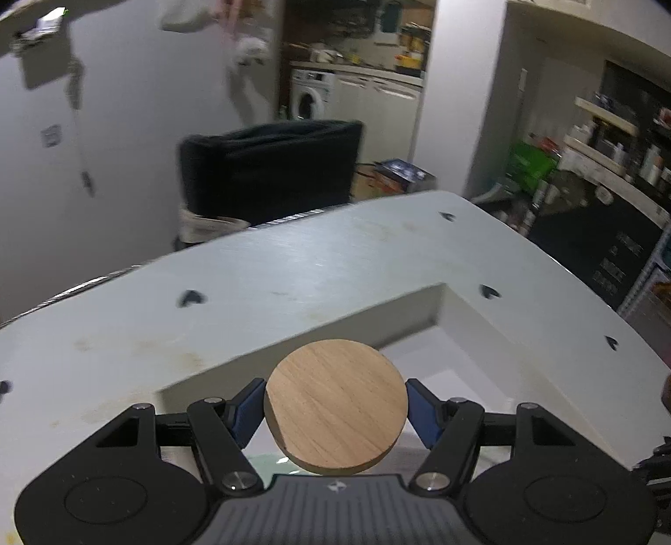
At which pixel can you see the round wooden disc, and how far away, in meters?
[336, 406], 0.120 meters

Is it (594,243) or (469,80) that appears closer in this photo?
(594,243)

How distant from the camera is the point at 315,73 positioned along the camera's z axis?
234.0cm

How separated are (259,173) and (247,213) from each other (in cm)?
7.8

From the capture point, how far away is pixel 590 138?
1.040 meters

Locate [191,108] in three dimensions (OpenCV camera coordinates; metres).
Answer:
(-0.397, -0.469, 0.774)

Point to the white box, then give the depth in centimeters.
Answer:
(462, 316), 28.7 centimeters

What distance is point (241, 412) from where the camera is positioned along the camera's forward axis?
10.2 centimetres

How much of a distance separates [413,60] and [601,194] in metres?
1.272

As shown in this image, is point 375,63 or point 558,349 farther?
point 375,63

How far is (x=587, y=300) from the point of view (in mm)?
393

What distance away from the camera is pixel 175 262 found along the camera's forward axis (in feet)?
1.204

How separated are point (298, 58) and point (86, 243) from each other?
8.377 ft

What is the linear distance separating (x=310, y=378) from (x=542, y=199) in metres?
1.650

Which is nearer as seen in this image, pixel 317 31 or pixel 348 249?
pixel 348 249

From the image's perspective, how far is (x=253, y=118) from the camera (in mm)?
899

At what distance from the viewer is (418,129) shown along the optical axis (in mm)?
1761

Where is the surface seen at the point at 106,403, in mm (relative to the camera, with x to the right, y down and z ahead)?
(-198, 105, 213)

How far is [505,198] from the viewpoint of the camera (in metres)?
1.596
